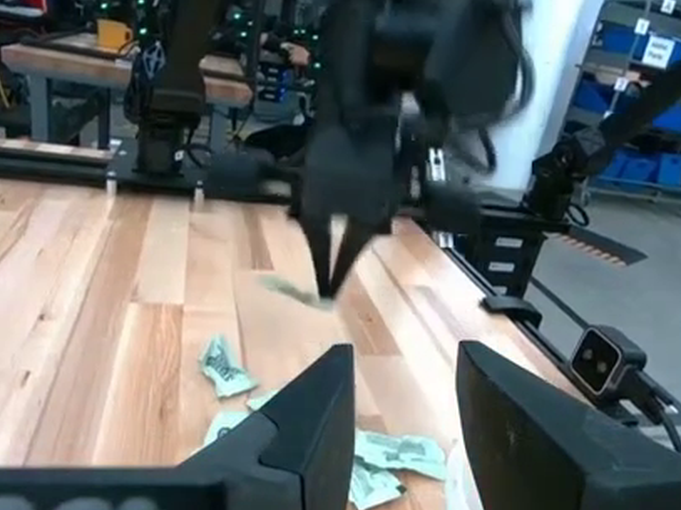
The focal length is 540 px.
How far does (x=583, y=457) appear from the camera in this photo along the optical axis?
0.196 feet

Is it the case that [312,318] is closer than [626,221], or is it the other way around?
[312,318]

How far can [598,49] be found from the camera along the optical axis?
14.351 feet

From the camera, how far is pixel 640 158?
4715 millimetres

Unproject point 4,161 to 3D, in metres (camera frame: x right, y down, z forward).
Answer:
(-0.418, -0.116, 0.690)

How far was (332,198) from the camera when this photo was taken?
319 mm

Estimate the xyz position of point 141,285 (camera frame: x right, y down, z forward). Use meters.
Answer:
(-0.177, 0.027, 0.490)

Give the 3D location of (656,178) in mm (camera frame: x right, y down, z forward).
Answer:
(2841, -691, 4749)

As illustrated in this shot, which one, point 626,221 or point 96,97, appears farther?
point 626,221

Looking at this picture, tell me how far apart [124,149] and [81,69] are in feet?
4.026

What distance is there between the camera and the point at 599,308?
2.814 metres

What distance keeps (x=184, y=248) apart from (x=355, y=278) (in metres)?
0.184

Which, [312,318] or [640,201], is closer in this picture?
[312,318]

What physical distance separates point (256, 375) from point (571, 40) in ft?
14.215

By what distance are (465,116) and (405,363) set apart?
22.8cm

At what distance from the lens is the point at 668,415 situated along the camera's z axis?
387mm

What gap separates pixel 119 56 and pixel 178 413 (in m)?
1.953

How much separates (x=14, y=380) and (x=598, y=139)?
791 millimetres

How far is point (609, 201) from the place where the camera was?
5.148 m

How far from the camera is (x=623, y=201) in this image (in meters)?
5.148

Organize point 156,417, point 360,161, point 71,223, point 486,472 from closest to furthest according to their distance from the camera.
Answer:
point 486,472
point 360,161
point 156,417
point 71,223

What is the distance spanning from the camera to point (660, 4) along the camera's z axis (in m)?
4.235

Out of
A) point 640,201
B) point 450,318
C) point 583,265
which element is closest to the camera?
point 450,318
